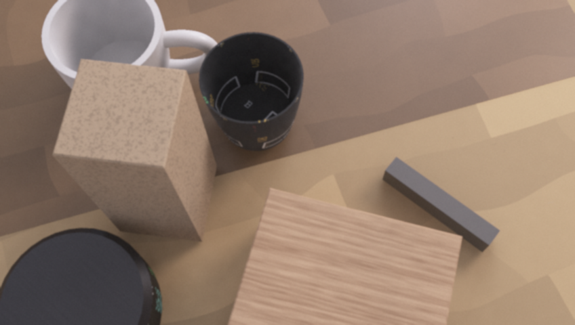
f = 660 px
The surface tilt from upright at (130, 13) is 5 degrees.
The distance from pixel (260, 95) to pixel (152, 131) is 14.5 centimeters.
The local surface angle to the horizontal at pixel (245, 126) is 87 degrees.
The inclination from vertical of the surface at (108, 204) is 0 degrees.
